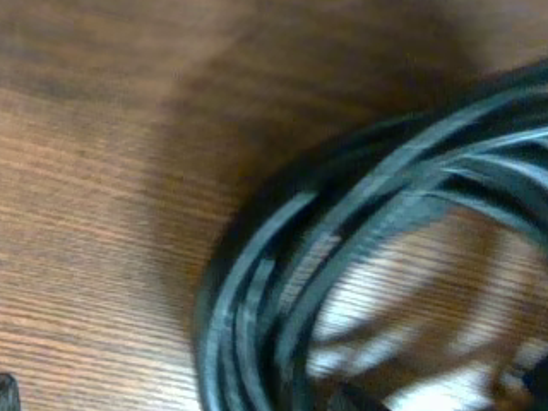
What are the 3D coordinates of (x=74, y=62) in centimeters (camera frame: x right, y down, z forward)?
(-4.9, -3.5, 13.1)

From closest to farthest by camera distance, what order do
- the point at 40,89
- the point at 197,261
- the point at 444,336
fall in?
the point at 40,89
the point at 197,261
the point at 444,336

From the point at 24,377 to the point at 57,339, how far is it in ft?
0.048

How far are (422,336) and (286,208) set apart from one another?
71mm

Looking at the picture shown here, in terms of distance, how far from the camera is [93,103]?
13.4 cm

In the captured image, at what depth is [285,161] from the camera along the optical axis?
15.3 cm

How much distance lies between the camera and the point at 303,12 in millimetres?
145

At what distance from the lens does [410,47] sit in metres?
0.156

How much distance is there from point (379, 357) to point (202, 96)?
9.7cm

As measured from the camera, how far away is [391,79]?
15.7cm

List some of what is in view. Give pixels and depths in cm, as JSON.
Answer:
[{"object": "coil", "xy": [423, 247], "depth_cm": 17.3}]

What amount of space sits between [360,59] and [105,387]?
0.115 meters

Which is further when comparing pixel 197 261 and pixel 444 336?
pixel 444 336

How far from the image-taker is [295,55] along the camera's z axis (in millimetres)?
147

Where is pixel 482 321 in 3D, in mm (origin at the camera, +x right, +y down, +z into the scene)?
(64, 36, 186)

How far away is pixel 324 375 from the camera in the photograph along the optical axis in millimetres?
175

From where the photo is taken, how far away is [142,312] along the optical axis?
0.152m

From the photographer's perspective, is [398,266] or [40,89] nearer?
[40,89]
